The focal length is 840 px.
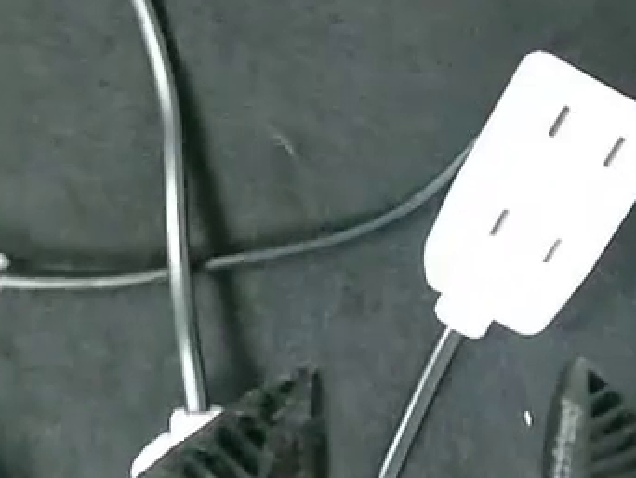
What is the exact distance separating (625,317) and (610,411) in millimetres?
66

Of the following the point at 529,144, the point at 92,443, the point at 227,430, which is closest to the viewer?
the point at 227,430

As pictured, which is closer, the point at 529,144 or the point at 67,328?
the point at 529,144

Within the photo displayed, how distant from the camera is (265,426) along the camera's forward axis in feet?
0.37

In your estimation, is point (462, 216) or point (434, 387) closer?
point (462, 216)

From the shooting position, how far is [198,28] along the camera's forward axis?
0.18 m

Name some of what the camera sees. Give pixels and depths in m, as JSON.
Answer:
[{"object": "white outlet socket", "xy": [553, 190], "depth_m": 0.153}]

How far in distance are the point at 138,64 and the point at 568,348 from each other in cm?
11.1

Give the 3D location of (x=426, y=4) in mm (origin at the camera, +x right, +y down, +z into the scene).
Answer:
(22, -48, 175)

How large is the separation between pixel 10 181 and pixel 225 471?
0.12 m

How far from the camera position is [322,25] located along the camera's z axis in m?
0.18

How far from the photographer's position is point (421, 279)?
7.14 inches

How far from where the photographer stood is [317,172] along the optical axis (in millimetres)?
183

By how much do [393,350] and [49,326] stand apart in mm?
79

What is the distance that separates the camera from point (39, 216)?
0.642 feet

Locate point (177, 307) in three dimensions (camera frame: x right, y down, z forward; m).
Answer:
(-0.031, 0.015, 0.186)

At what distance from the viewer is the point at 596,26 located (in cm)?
16.9

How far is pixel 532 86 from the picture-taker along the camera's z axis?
0.495 ft
